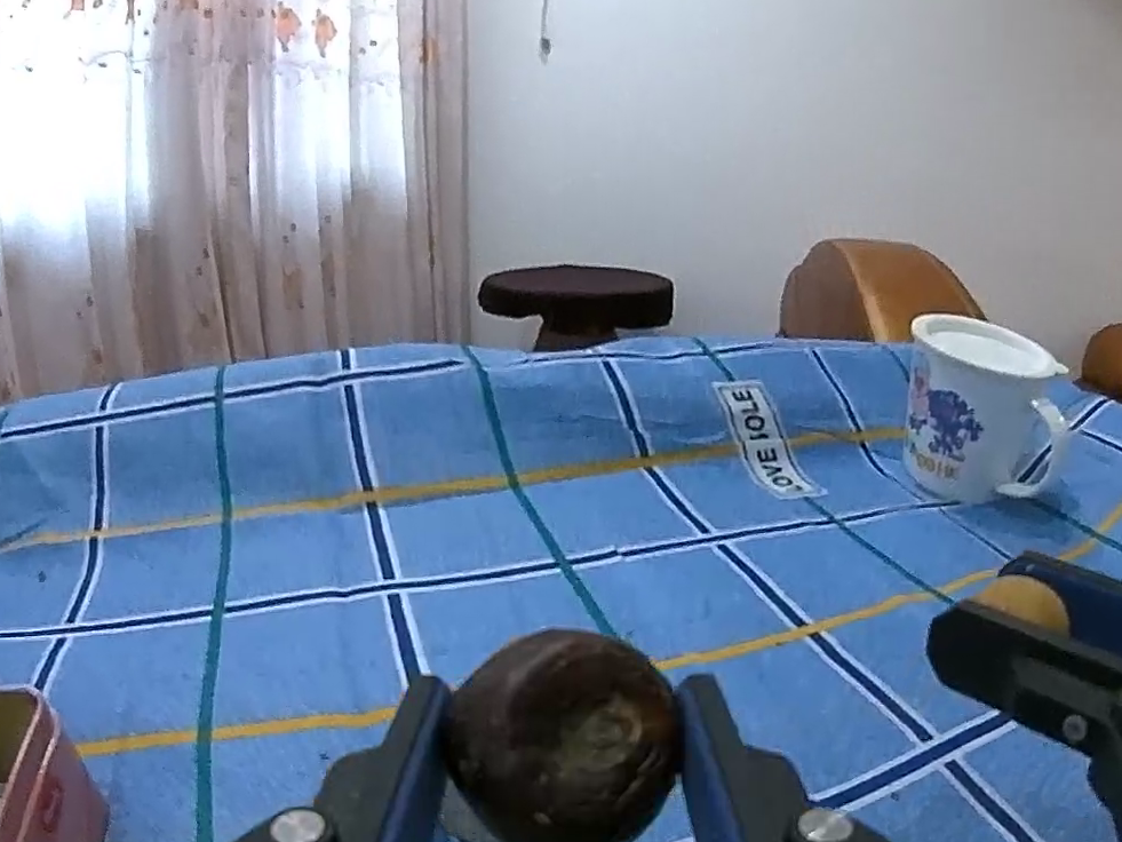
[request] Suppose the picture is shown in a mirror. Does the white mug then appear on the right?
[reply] no
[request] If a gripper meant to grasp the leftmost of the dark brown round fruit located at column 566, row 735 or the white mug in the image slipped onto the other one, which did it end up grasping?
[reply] the white mug
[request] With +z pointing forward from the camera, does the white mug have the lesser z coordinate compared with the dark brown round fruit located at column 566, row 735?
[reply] no
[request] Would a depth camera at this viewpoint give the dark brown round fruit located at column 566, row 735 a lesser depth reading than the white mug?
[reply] yes
